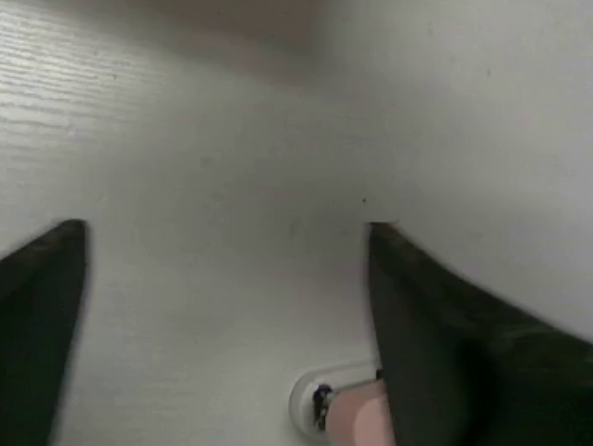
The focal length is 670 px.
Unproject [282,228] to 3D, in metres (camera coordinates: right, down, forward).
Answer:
(-0.006, 0.002, 0.282)

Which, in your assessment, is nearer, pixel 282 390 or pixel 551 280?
pixel 282 390

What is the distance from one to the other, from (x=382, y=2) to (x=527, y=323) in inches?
9.62

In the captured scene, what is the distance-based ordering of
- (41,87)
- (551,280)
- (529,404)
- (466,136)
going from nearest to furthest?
(529,404) → (41,87) → (466,136) → (551,280)

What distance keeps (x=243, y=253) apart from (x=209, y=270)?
0.053ft

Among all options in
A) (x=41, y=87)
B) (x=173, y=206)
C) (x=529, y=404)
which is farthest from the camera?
(x=173, y=206)

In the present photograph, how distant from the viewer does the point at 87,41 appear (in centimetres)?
23.9

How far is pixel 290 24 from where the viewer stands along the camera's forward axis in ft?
0.928

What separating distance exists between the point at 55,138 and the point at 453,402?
0.189 m

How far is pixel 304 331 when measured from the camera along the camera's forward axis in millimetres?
288

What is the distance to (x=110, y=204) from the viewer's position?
0.246 metres

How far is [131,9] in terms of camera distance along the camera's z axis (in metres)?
0.247

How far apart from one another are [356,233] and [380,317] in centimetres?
17.0

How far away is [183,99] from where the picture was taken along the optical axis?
0.259 m

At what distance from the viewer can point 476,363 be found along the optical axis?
0.259 feet

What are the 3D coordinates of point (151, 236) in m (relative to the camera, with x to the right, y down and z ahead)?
(-0.056, 0.005, 0.254)

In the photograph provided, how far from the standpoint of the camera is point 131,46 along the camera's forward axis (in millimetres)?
248

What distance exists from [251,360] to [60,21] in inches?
6.00

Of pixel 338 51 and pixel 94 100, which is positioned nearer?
pixel 94 100

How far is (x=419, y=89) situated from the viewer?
12.54 inches

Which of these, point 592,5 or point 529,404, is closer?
point 529,404

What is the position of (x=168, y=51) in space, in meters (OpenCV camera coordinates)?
(-0.051, -0.068, 0.255)

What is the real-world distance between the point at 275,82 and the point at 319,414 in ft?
0.453
